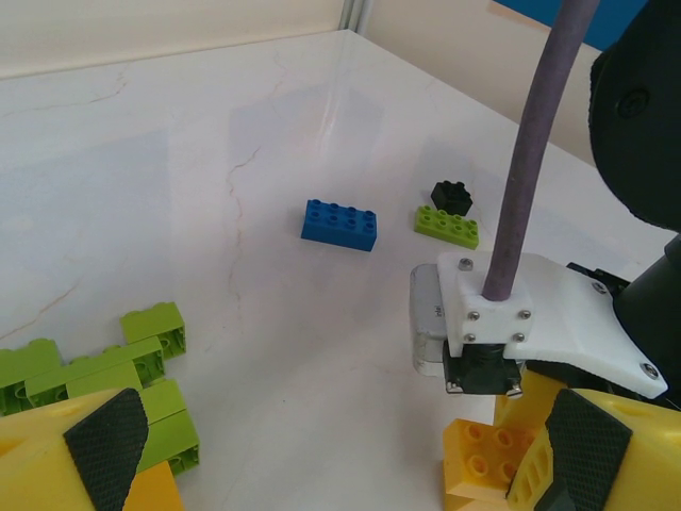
<question>Where along the depth axis is the green bricks near (117, 373), counting from the camera? Use millimeters. Roughly is fine. Return JSON.</question>
<answer>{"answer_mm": 216}</answer>
<question>How far from the camera would you say the surface at (289, 29) is? Use millimeters. Roughly is fine. Return JSON.</question>
<answer>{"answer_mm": 718}</answer>
<question>Checking: how far is the green bricks near (117, 373) from the surface at (282, 398)? Use millimeters. Roughly is fine. Return JSON.</question>
<answer>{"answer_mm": 96}</answer>
<question>what is distance between the surface at (184, 139) and the surface at (552, 313)
Use millimeters. Roughly is fine. Return JSON.</question>
<answer>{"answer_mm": 384}</answer>
<question>The surface at (294, 375) closer than 550 millimeters to the lens? Return JSON.</question>
<answer>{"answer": true}</answer>
